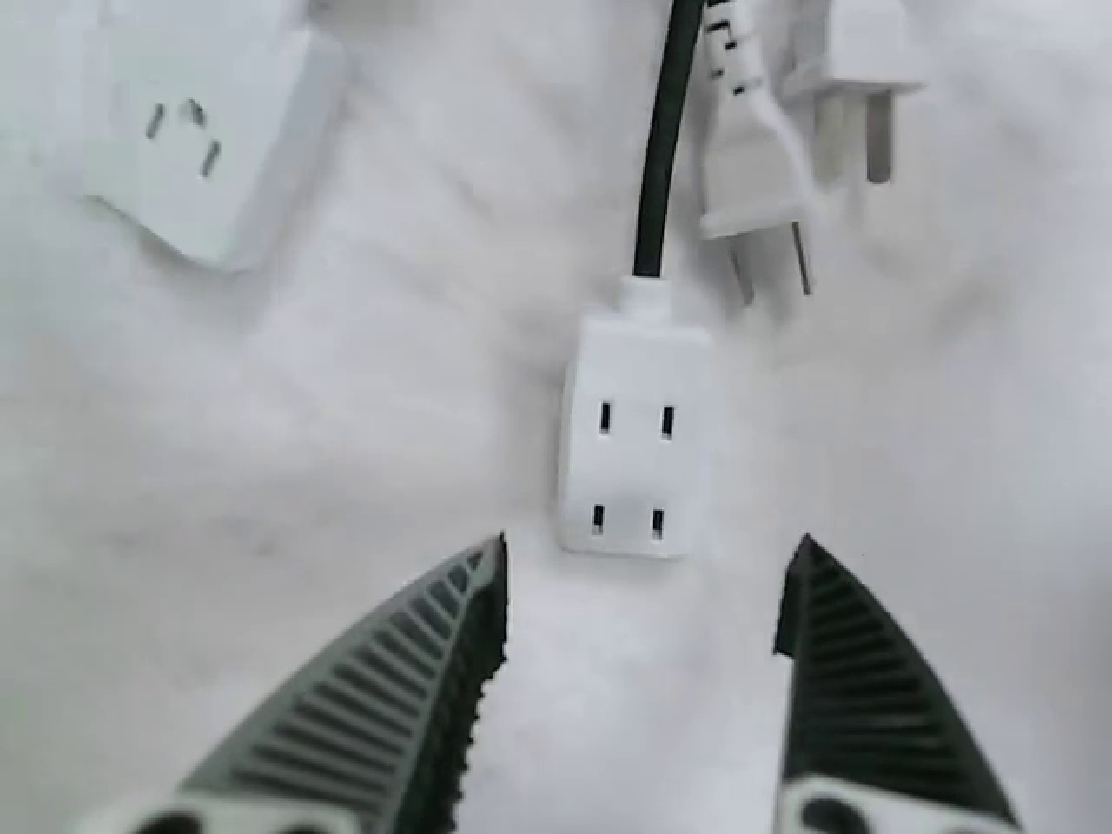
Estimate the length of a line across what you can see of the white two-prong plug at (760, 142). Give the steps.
Physical size ≈ 1.6 cm
Edges: (708, 144), (802, 142)
Size in the image = √((802 - 708)² + (144 - 142)²) = 94 px
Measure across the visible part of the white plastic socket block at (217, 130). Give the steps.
Physical size ≈ 4.0 cm
Edges: (88, 118), (320, 140)
Size in the image = √((320 - 88)² + (140 - 118)²) = 233 px
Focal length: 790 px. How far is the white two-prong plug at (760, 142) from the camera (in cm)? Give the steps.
Depth = focal length × physical size / size in the image = 790 × 1.6 / 94 = 13.4 cm
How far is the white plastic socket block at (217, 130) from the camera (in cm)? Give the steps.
Depth = focal length × physical size / size in the image = 790 × 4.0 / 233 = 13.6 cm
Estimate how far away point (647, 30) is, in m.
0.131
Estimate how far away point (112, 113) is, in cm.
13.7
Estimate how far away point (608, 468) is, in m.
0.154
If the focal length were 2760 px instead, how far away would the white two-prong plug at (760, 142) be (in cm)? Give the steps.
Depth = focal length × physical size / size in the image = 2760 × 1.6 / 94 = 47.0 cm
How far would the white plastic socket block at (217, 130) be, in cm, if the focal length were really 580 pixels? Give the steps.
Depth = focal length × physical size / size in the image = 580 × 4.0 / 233 = 10.0 cm
